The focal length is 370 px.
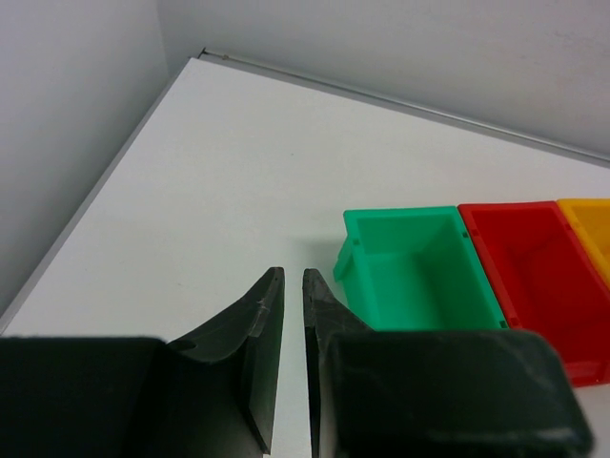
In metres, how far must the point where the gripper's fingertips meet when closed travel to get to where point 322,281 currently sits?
0.025

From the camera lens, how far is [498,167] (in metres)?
0.527

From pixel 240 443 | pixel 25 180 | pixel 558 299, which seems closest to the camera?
pixel 240 443

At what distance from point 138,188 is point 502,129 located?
554mm

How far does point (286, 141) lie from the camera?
0.495 m

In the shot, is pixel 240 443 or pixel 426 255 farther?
pixel 426 255

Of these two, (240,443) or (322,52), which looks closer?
(240,443)

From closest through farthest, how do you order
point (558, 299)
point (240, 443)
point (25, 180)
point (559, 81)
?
point (240, 443), point (558, 299), point (25, 180), point (559, 81)

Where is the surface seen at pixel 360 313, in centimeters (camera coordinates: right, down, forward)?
(4.6, 7.0, 32.6)

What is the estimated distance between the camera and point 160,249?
0.385 metres

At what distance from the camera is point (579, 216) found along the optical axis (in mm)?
410

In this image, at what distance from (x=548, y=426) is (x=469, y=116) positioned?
672 millimetres

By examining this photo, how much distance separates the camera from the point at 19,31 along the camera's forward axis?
36.9 centimetres

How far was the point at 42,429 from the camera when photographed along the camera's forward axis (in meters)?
0.030

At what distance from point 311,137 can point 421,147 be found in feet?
0.519

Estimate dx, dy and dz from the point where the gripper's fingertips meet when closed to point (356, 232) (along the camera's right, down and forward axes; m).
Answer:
(0.050, -0.018, 0.182)

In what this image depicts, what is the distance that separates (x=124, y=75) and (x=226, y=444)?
61.6 centimetres

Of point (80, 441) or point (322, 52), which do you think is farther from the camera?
point (322, 52)

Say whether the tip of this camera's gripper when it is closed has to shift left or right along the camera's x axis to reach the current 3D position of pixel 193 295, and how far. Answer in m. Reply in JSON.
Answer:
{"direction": "left", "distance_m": 0.106}

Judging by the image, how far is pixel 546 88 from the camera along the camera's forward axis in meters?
0.558

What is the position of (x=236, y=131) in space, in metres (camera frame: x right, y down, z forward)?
(-0.094, -0.136, 0.493)

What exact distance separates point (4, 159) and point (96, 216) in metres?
0.111

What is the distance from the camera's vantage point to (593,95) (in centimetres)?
55.1

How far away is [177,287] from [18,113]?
0.838ft

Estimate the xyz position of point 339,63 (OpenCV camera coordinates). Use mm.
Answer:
(52, -276, 601)

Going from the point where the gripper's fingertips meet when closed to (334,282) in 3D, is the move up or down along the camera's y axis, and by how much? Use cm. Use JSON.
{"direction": "down", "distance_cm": 3.5}

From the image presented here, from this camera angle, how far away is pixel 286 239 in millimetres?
412
